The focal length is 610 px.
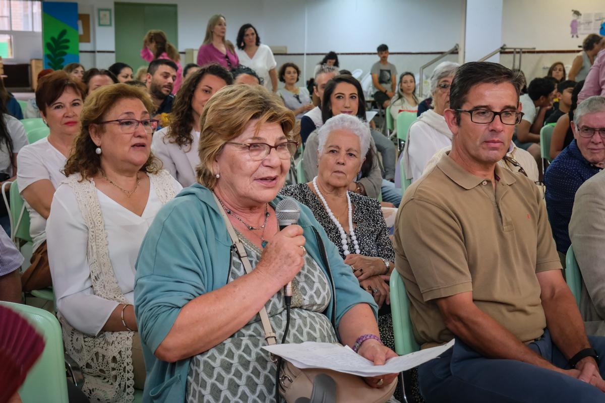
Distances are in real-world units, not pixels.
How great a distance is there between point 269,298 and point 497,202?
93 centimetres

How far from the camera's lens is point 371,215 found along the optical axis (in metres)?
2.83

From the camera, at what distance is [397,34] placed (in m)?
13.6

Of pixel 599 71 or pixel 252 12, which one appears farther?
pixel 252 12

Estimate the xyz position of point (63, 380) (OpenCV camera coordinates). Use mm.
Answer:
(-578, 432, 1472)

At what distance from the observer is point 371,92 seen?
473 inches

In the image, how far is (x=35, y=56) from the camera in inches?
571

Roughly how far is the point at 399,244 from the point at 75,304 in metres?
1.16

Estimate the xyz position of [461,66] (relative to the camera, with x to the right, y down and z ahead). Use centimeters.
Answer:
(59, -50, 227)

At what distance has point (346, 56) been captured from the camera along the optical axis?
46.1ft

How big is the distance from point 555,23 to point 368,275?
36.5ft

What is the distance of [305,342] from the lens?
5.01ft

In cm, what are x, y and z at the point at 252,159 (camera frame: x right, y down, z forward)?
(-14, -12, 170)

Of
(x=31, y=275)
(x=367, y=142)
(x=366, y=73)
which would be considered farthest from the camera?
(x=366, y=73)

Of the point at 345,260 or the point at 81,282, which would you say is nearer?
the point at 81,282

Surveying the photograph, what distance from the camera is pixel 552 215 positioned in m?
3.16

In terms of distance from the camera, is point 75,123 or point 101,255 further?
point 75,123

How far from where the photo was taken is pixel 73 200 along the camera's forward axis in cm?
231

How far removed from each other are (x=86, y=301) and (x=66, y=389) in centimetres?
70

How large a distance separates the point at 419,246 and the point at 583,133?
1.68m

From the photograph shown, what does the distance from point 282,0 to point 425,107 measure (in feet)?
31.8

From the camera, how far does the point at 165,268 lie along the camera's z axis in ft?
5.01

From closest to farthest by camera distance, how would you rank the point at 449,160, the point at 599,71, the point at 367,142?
the point at 449,160 → the point at 367,142 → the point at 599,71
